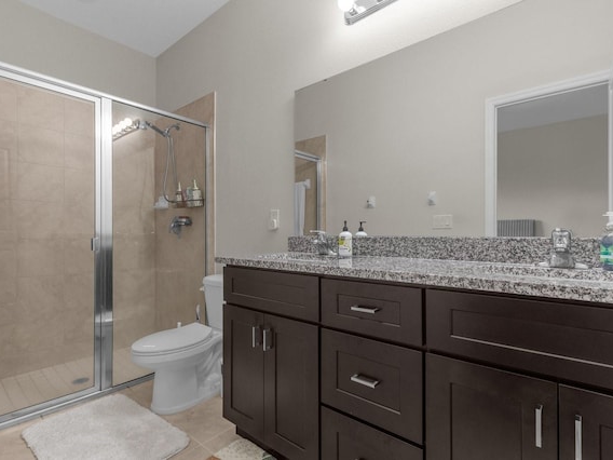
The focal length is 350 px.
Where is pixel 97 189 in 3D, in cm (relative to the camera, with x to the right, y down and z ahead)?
(-135, -26, 221)

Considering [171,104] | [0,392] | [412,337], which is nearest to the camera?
[412,337]

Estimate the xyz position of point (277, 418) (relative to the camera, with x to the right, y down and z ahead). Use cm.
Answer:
(-11, 74, 137)

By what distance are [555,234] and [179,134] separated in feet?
8.02

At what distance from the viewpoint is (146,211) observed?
8.13 feet

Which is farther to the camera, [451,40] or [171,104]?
[171,104]

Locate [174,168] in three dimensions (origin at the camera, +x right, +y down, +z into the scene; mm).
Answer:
(-1016, -467, 2635)

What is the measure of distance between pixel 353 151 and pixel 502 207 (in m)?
0.75

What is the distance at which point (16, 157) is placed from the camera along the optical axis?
209 centimetres

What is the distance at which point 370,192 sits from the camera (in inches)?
68.2

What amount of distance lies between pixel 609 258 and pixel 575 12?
864 mm

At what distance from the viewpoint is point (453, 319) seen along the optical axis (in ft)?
3.04

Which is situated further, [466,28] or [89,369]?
[89,369]

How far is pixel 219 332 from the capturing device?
2.21 m

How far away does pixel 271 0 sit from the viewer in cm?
220

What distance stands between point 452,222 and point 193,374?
1.66 metres

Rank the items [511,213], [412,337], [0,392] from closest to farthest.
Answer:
[412,337], [511,213], [0,392]

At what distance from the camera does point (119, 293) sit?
2335 millimetres

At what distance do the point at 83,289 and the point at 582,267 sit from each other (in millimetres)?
2574

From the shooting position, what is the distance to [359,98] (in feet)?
5.82

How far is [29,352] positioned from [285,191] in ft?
6.31

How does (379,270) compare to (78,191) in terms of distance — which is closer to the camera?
(379,270)

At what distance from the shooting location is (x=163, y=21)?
8.73 ft
